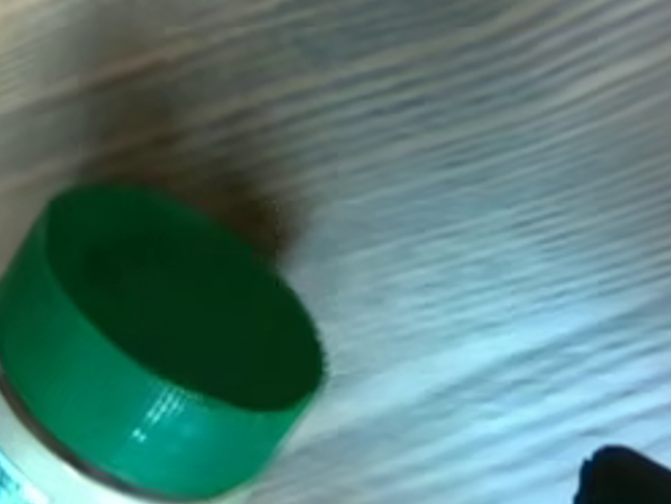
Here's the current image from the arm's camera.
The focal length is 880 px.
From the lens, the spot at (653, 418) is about 0.228 m away.
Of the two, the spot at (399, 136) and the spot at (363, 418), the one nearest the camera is the spot at (399, 136).
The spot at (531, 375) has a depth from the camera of 0.223 m.
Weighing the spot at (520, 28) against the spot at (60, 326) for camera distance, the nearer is the spot at (60, 326).
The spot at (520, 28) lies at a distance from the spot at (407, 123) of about 0.030 m.
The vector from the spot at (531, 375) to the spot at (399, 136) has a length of 0.067 m.
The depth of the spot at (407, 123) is 0.195 m.
